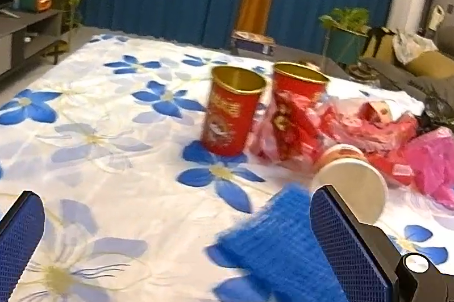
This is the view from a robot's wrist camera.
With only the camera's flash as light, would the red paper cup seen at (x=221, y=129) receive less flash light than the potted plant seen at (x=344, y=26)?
no
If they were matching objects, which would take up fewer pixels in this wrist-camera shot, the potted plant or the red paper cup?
the potted plant
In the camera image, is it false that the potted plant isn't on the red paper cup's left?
no
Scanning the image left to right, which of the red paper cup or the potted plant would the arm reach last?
the potted plant
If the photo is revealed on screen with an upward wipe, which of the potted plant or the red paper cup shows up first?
the red paper cup
